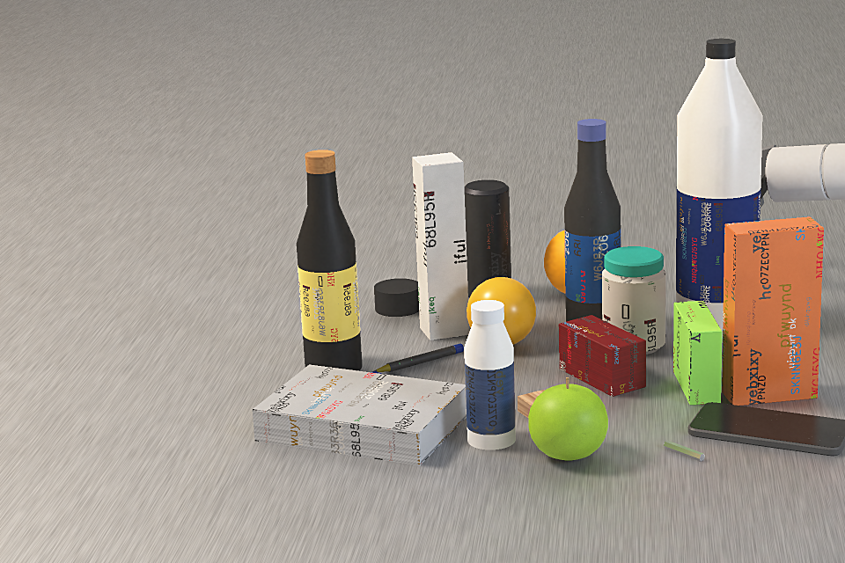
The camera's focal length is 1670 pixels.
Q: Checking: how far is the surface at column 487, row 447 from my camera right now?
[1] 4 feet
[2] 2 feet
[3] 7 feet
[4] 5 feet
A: 4
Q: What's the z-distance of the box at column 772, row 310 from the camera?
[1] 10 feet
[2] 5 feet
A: 2
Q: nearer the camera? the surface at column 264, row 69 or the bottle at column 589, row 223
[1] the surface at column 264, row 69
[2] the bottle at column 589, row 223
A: 2
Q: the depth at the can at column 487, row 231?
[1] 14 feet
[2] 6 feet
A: 2
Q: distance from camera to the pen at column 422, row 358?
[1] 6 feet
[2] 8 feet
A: 1
